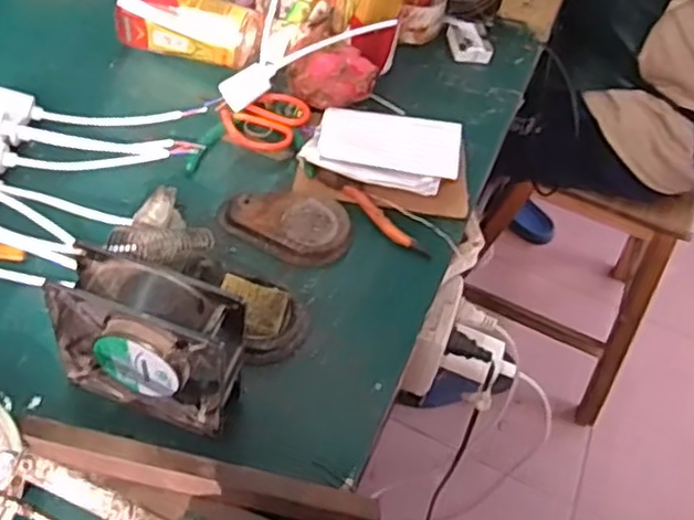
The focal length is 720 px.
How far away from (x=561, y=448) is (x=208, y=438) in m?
1.081

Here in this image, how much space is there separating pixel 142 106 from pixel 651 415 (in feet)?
4.145

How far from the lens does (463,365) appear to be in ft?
2.342

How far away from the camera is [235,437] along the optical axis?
50.6cm

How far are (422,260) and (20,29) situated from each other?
1.695 feet

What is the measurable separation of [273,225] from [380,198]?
0.354ft

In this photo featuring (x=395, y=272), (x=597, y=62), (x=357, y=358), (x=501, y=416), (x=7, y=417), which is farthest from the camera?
(x=501, y=416)

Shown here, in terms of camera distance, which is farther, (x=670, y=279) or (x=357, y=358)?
(x=670, y=279)

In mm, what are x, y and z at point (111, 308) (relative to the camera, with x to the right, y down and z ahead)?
(-154, 32, 461)

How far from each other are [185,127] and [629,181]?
0.706 meters

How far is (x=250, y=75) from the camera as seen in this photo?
0.694 meters

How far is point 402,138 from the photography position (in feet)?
2.249

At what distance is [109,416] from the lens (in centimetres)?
50.2

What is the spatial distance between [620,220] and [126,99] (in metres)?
0.778

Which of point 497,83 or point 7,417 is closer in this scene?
point 7,417

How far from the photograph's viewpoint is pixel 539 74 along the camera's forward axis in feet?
3.368

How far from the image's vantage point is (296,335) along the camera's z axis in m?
0.557

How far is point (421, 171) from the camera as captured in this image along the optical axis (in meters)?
0.652

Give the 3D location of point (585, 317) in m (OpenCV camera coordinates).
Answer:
(0.463, 0.111, 1.492)

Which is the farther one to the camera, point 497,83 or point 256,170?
point 497,83

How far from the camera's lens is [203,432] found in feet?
1.626

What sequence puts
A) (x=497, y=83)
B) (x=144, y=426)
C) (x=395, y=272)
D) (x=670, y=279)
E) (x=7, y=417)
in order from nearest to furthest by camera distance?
(x=7, y=417) → (x=144, y=426) → (x=395, y=272) → (x=497, y=83) → (x=670, y=279)

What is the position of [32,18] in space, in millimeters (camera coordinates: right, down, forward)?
(-359, -277, 782)
